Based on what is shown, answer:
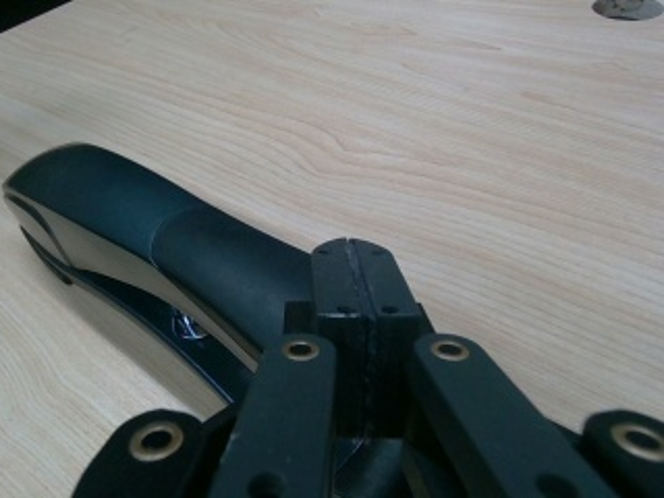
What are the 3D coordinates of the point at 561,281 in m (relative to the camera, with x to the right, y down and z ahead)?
(0.102, 0.014, 0.206)

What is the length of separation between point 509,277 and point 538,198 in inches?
2.24

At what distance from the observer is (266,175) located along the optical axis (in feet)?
0.895

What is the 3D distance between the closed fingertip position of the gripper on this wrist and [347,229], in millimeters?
127

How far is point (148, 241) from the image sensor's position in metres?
0.168

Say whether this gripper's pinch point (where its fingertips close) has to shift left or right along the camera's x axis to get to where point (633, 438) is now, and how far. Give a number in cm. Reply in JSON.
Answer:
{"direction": "right", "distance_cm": 3.2}

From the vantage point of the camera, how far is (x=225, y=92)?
34.3cm

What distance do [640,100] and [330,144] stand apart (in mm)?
195

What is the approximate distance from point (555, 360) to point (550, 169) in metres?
0.119

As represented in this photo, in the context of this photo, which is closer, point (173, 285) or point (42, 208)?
point (173, 285)

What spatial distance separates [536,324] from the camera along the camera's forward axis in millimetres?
193

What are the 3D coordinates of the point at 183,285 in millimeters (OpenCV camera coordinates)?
(-53, 13, 158)

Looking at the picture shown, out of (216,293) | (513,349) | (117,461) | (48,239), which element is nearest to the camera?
(117,461)

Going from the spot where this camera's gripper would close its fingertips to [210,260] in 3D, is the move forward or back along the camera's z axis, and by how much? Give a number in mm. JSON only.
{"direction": "forward", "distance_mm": 46}

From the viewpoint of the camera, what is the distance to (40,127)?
33.5 centimetres

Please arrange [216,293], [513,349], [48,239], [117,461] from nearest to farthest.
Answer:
[117,461]
[216,293]
[513,349]
[48,239]

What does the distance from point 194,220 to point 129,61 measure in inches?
11.93

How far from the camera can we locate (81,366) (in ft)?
0.642

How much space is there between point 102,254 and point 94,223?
14mm

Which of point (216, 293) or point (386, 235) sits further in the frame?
point (386, 235)

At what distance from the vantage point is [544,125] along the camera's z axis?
0.924 feet

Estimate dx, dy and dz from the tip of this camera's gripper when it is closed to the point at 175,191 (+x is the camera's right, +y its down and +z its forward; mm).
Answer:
(-69, -30, 74)

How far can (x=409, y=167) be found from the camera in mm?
266

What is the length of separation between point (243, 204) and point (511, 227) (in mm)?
143

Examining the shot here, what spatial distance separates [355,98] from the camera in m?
0.321

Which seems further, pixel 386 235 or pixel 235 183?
pixel 235 183

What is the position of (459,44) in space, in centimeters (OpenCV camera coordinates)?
(10.0, -16.0, 35.8)
